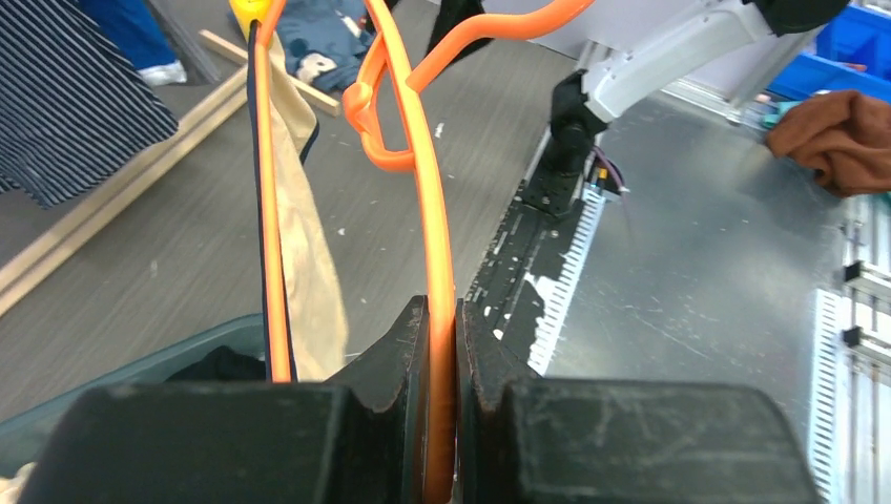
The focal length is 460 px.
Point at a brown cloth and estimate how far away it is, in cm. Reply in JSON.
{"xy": [830, 133], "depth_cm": 71.3}
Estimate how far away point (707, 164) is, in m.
0.753
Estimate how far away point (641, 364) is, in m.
0.588
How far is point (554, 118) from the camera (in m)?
0.610
